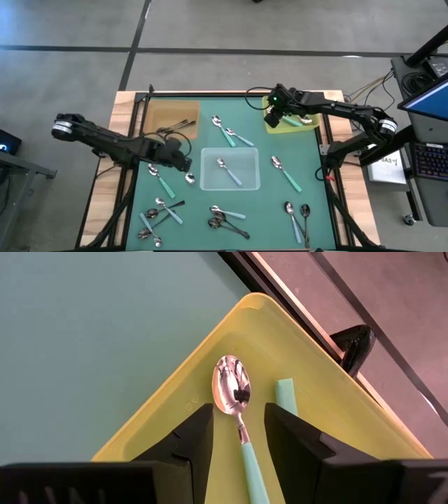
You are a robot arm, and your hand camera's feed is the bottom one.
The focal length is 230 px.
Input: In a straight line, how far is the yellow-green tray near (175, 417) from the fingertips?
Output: From the fingertips, the distance to the yellow-green tray near (175, 417) comes to 11.6 centimetres.
